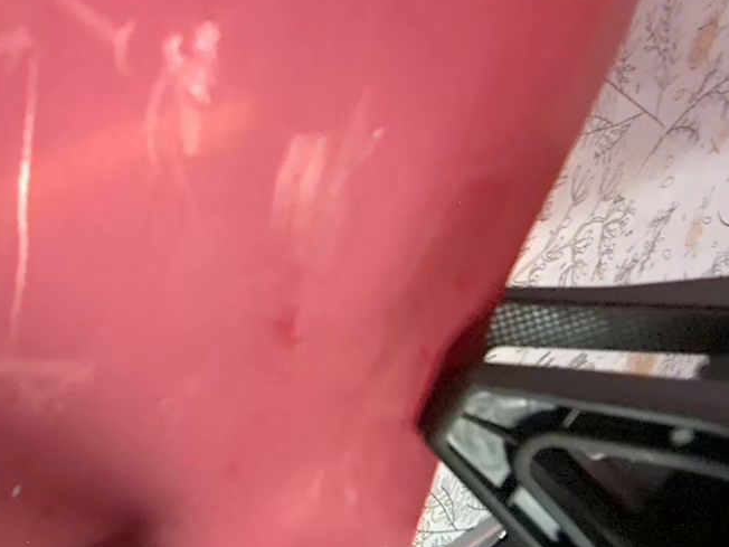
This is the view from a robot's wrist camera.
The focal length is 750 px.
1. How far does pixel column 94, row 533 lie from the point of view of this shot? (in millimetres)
86 millimetres
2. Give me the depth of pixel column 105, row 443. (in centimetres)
8.0 centimetres
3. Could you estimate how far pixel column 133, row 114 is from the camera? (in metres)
0.058 metres
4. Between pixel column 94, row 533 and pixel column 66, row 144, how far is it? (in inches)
2.0 inches
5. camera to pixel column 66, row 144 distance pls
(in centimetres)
5.6 centimetres
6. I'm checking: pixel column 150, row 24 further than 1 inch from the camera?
yes
